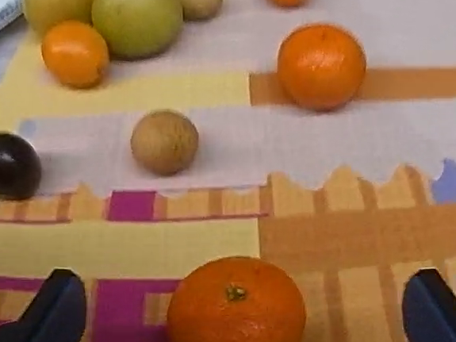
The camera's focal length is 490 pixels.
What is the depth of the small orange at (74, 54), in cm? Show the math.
Actual size ≈ 3.2 cm
Opposite edges: (53, 76), (98, 31)
Size in the image = √((98 - 53)² + (76 - 31)²) = 64 px
Depth = focal length × actual size / size in the image = 490 × 3.2 / 64 = 24.5 cm
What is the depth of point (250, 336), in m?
0.126
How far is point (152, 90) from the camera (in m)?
0.240
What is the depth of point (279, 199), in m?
0.192
